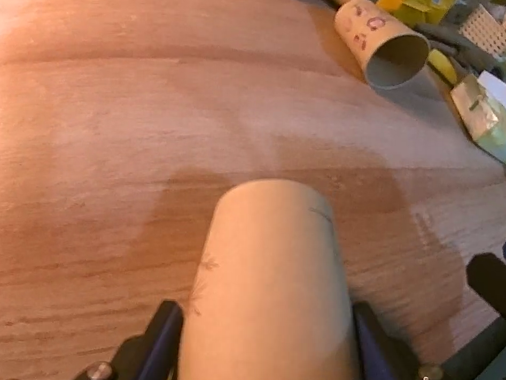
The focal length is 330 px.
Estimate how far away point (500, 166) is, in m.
0.352
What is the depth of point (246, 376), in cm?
7.9
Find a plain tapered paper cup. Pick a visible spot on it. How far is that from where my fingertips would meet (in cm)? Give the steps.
Where the fingertips would meet: at (262, 313), depth ~ 13.1 cm
Plain tapered paper cup: at (270, 298), depth ~ 9.4 cm
Ahead = object depth - fingertip depth = 9.4 - 13.1 = -3.7 cm
Right of the fingertips ~ 0.2 cm
Down from the fingertips ~ -1.4 cm
Distance = sqrt(ahead**2 + right**2 + down**2) = sqrt((-3.7)**2 + 0.2**2 + (-1.4)**2) = 4.0 cm
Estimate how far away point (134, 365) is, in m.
0.076
